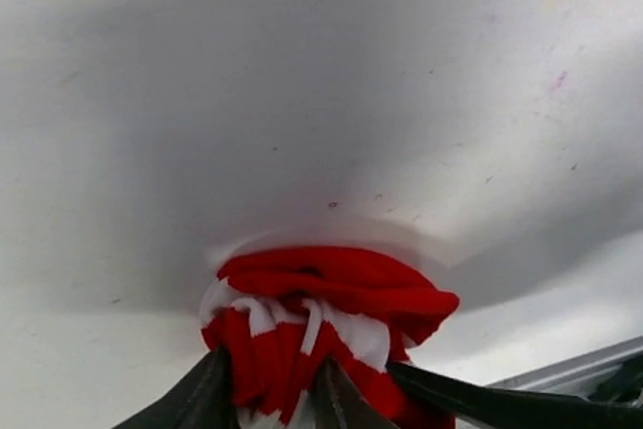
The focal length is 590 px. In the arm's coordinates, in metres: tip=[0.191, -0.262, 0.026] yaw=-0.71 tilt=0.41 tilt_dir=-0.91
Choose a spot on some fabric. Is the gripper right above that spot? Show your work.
Fabric: at (288, 309)
Spot straight below the gripper: (274, 367)
Error right in the image ~ 0.008 m
Error up in the image ~ 0.009 m
Image right, in the arm's axes = (cos(yaw), sin(yaw)) = (cos(-0.71), sin(-0.71)) = (0.758, -0.652)
Image up, in the arm's axes = (-sin(yaw), cos(yaw)) = (0.652, 0.758)
Move = error right * image right + error up * image up = 0.008 * (0.758, -0.652) + 0.009 * (0.652, 0.758) = (0.012, 0.002) m
Target = tip + move = (0.191, -0.262) + (0.012, 0.002) = (0.203, -0.260) m
Distance to move = sqrt(0.012**2 + 0.002**2) = 0.012 m
Lined up (within 0.02 m)? 0.012 < 0.02, so yes
